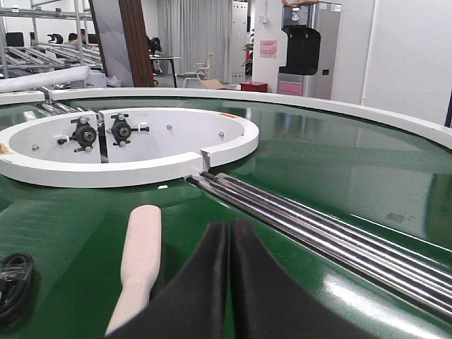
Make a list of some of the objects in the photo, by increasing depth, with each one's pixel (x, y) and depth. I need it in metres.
white plastic handle: [140, 262]; 0.325 m
black plastic part: [13, 293]; 0.340 m
metal rod: [347, 255]; 0.441 m
black plastic part: [84, 134]; 1.021 m

